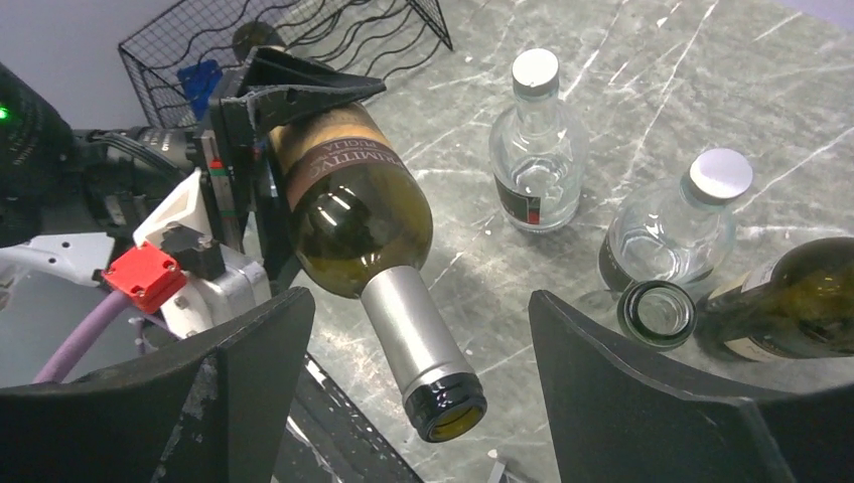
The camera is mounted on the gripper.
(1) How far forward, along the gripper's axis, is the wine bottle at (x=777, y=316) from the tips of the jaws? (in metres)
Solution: About 0.068 metres.
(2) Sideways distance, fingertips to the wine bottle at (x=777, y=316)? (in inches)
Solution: 9.4 inches right.
